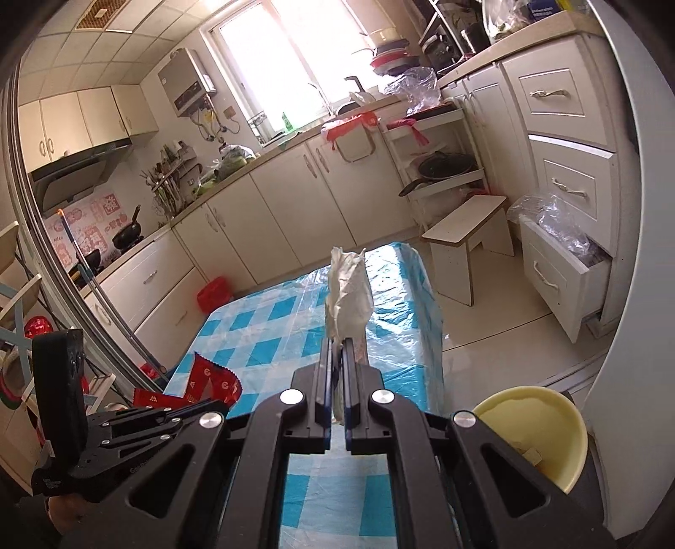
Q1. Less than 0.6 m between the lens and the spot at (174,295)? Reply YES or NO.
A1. NO

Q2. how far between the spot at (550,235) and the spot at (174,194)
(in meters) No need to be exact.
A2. around 2.4 m

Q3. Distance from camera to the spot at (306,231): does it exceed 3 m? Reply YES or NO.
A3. NO

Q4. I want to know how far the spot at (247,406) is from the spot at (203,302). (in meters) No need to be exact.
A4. around 1.4 m

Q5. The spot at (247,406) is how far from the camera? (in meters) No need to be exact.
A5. around 0.3 m

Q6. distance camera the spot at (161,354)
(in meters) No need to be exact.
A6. around 1.2 m

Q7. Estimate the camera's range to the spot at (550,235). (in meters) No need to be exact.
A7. around 0.5 m

